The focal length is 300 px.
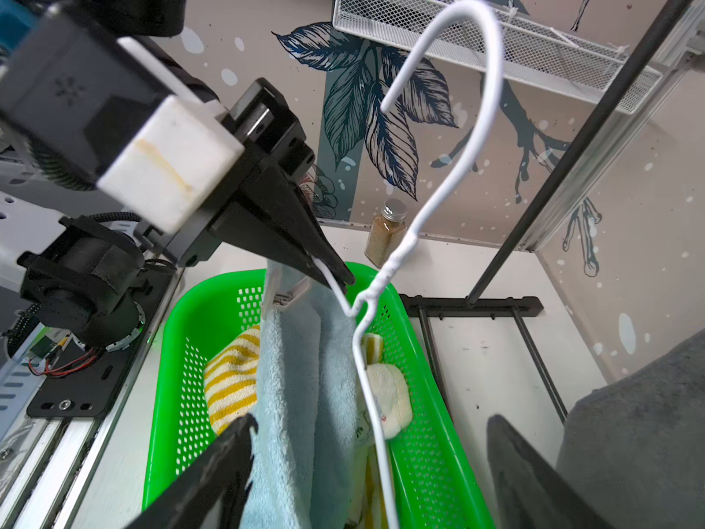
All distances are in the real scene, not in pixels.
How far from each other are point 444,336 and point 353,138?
1.219ft

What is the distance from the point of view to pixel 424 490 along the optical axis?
0.31m

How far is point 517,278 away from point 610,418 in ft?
1.07

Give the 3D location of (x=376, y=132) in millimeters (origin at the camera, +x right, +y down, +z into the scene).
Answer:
(46, -230, 549)

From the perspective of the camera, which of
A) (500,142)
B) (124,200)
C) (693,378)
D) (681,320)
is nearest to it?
(124,200)

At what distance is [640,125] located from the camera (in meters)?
0.50

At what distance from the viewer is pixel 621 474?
276 mm

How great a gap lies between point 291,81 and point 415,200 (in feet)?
1.07

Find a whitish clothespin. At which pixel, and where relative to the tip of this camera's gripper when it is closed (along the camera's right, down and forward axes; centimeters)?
(287,298), offset (-5.7, -2.5, 14.2)

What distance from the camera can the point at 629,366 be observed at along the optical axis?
1.608 ft

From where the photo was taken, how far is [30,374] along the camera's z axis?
0.35m

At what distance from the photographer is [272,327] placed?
23.2 cm

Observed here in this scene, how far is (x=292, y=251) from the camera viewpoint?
167mm

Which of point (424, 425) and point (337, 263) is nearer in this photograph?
point (337, 263)

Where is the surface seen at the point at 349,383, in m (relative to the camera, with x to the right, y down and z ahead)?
(-0.002, 0.107, 0.288)

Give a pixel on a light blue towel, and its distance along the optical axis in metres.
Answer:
(297,389), 0.250 metres

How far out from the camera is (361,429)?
1.022ft

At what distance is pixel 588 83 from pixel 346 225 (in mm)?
492

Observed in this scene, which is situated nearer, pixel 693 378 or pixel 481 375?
pixel 693 378
